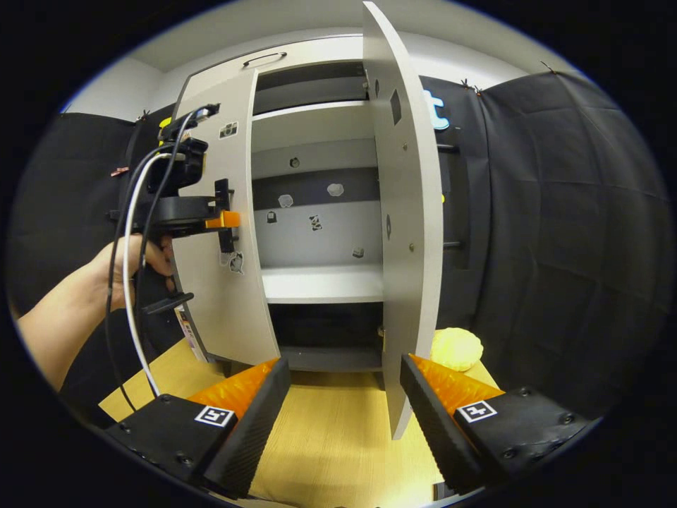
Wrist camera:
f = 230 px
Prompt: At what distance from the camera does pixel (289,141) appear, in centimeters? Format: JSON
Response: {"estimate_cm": 52.8}

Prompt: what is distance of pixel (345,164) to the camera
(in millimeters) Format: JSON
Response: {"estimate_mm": 563}

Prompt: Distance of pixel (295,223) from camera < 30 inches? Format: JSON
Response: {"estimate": true}

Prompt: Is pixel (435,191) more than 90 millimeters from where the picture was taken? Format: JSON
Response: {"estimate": true}

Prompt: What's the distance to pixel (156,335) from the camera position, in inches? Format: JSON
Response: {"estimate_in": 29.0}

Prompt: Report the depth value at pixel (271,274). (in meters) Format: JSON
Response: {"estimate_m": 0.560}

